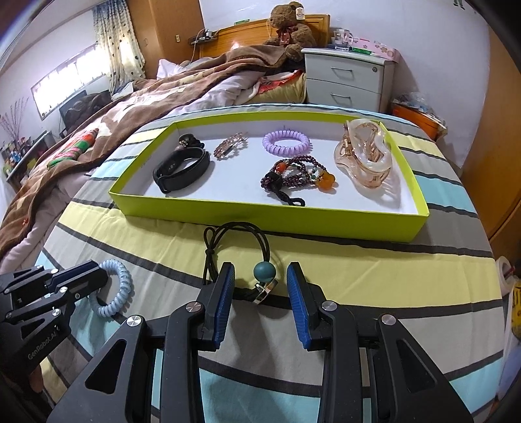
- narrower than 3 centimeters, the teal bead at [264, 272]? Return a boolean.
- True
